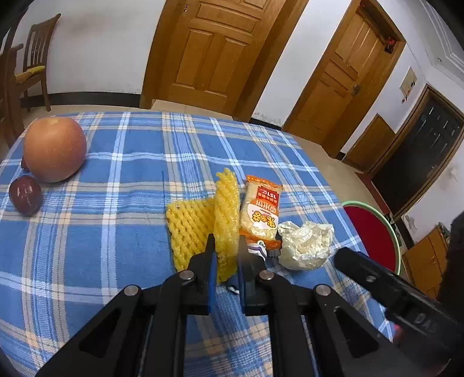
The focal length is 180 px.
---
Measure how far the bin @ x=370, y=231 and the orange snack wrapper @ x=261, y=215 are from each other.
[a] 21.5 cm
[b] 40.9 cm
[b]

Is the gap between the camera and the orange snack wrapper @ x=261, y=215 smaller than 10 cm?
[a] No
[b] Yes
[a]

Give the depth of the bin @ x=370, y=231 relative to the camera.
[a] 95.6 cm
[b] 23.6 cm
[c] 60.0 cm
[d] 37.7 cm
[d]

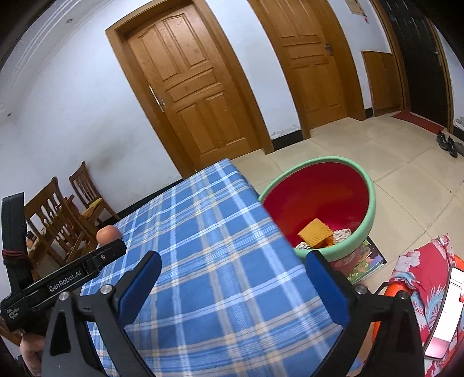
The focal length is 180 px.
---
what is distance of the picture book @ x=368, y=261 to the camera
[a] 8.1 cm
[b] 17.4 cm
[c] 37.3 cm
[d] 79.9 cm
[c]

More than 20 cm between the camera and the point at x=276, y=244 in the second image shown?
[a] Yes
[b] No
[a]

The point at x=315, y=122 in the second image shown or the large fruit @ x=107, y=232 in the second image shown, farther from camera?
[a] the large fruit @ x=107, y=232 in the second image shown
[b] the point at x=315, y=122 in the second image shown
[b]

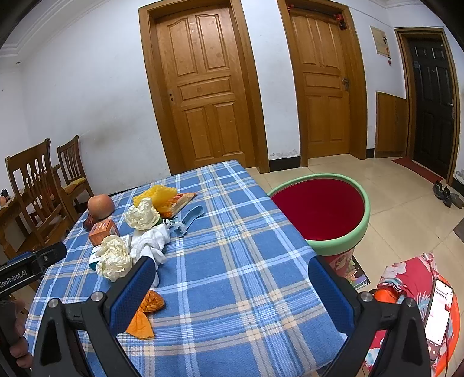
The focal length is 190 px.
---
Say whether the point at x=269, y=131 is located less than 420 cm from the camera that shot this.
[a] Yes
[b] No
[a]

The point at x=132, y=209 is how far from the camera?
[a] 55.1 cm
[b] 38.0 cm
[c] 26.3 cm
[c]

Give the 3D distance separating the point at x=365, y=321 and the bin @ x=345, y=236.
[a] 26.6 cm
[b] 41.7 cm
[a]

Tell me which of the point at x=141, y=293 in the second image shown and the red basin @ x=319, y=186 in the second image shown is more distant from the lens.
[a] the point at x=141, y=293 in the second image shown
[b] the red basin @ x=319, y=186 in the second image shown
[b]

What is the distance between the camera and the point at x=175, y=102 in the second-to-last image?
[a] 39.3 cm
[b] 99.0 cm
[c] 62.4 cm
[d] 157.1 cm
[d]

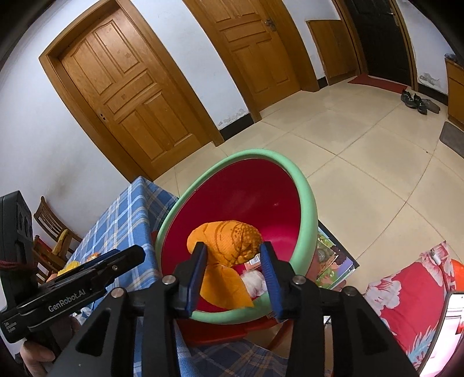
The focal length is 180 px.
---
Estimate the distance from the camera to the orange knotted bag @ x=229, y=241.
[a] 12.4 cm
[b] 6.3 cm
[a]

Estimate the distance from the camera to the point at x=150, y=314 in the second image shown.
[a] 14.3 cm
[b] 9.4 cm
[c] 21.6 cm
[c]

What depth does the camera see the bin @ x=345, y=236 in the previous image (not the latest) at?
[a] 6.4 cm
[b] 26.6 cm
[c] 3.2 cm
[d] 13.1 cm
[b]

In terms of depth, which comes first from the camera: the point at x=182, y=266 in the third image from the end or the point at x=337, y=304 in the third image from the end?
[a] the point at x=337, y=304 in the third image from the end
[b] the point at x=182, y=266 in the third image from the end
[a]

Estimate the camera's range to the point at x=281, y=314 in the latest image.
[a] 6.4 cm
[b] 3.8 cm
[a]

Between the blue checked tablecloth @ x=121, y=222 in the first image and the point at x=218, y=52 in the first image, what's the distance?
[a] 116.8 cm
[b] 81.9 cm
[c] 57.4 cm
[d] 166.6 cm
[d]

